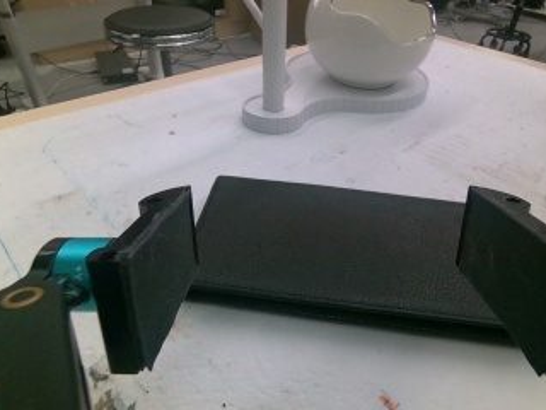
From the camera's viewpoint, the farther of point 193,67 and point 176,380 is point 193,67.
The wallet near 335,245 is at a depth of 205 mm.
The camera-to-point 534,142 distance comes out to 342 mm.
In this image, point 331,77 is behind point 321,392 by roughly 238 mm.
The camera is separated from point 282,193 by 239 mm.
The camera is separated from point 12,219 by 242 mm.
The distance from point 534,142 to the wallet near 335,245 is 272 mm.
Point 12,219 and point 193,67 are 2143 mm apart.
